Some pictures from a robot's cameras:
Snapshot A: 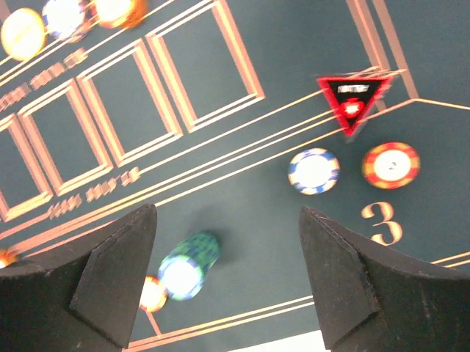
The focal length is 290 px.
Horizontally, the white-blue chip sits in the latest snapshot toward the right.
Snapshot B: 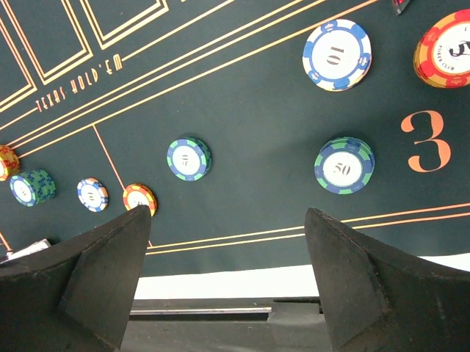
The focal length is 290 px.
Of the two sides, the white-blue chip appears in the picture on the right.
